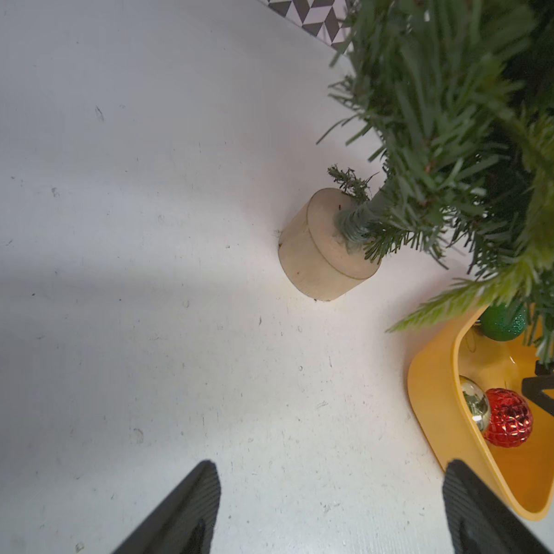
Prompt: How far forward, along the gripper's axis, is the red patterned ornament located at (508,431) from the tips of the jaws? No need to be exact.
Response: about 17 cm

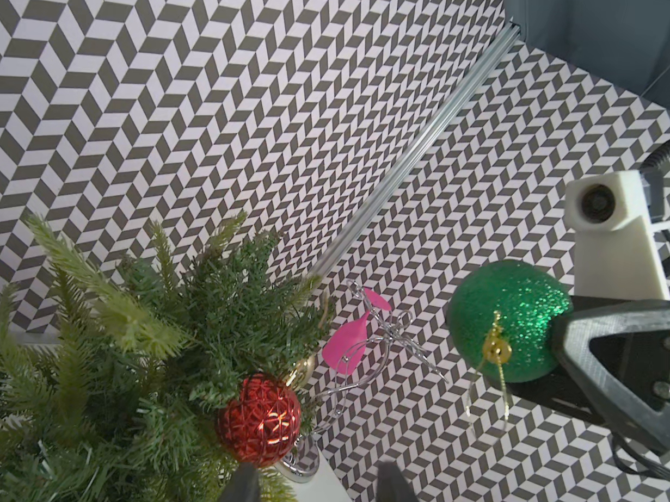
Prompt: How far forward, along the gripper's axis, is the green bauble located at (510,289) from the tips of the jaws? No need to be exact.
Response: about 8 cm

